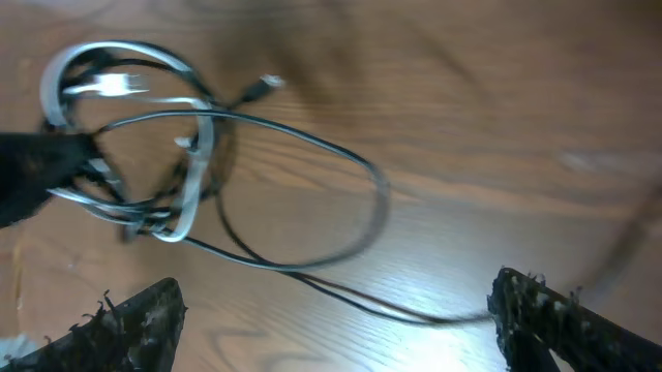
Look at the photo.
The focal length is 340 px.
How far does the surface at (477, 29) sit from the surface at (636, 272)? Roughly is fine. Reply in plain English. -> I get 212 mm.
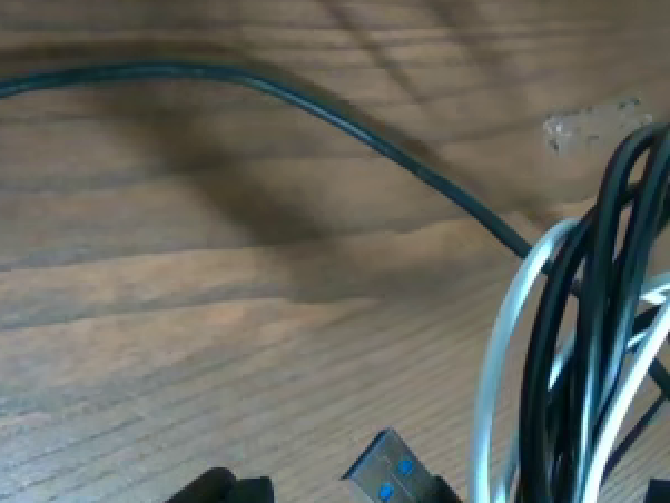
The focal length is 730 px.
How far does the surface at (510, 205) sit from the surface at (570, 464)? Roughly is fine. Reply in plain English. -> I get 173 mm.
